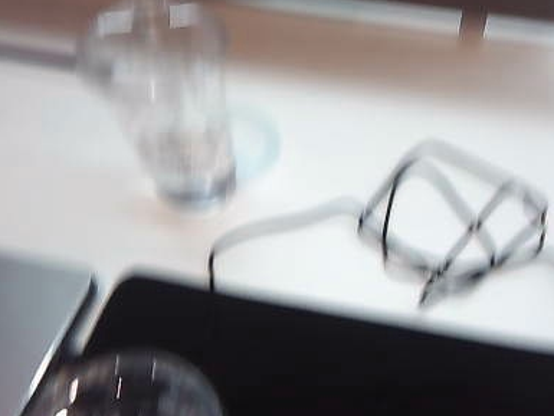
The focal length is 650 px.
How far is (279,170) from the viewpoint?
54.5 cm

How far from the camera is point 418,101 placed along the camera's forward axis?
0.58m

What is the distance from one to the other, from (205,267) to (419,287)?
15.9 cm

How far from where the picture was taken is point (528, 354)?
0.41 meters

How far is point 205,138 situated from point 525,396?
27.2 cm

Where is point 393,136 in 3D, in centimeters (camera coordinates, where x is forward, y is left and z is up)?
(55.6, -9.9, 6.1)

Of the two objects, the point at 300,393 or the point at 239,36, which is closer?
the point at 300,393

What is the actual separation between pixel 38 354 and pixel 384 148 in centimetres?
30.6

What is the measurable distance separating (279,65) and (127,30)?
21.7cm

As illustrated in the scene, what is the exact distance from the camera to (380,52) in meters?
0.63

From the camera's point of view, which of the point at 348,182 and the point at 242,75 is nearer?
the point at 348,182

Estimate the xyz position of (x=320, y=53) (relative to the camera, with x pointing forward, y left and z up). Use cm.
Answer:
(63.3, -4.2, 14.7)

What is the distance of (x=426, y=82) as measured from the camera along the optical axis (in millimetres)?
594

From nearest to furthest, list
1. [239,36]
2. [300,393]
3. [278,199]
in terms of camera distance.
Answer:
[300,393] → [278,199] → [239,36]

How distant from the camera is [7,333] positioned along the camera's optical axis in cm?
45.0

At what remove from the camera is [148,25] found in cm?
43.5

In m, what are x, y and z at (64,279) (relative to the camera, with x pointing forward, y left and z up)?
(0.472, 0.149, -0.051)

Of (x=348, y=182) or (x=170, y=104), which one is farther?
(x=348, y=182)

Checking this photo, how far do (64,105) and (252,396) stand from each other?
34.2cm

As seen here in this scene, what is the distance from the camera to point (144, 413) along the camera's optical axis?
306 mm

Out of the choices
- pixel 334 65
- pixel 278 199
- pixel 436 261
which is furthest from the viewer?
pixel 334 65

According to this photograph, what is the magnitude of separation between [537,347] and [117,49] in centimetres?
33.1

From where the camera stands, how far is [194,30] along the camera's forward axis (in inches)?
17.01
